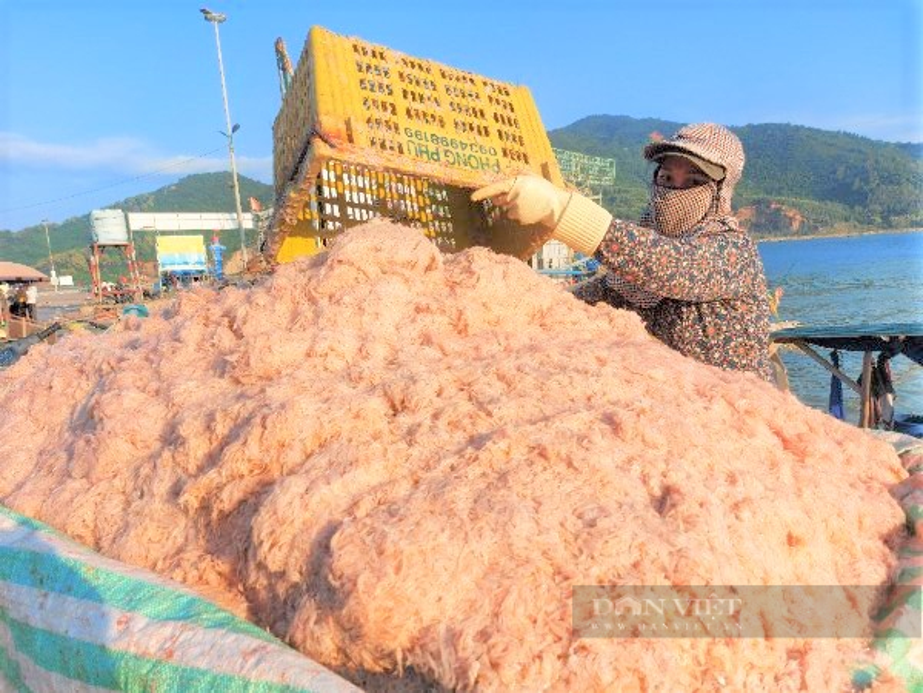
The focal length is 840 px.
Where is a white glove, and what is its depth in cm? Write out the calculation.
Position in the image: (549, 210)
Opposite edges: (476, 190), (605, 231)
Apparent size = sqrt((605 - 476)**2 + (231 - 190)**2) = 135 px
Physical size ~ 23.0 cm
Distance = focal length * physical size / apparent size = 840 * 23.0 / 135 = 143.1 cm
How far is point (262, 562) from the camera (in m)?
1.018
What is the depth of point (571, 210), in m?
1.429
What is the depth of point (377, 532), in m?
0.940
